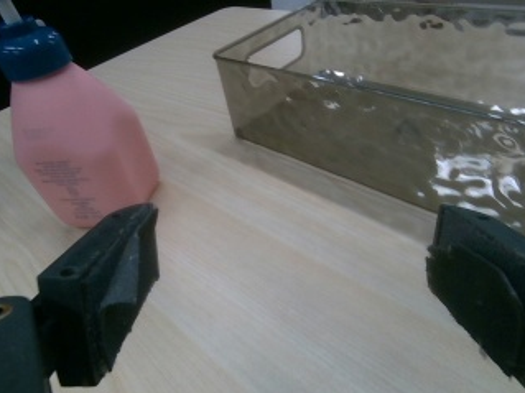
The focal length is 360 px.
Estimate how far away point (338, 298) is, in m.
0.198
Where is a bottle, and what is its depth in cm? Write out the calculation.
Position in the image: (81, 148)
Edges: (12, 127), (105, 85)
Apparent size = sqrt((105 - 12)**2 + (127 - 85)**2) = 102 px
Real size ~ 6.0 cm
Depth = focal length * real size / apparent size = 360 * 6.0 / 102 = 21.2 cm
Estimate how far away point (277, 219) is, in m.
0.249
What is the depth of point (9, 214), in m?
0.301
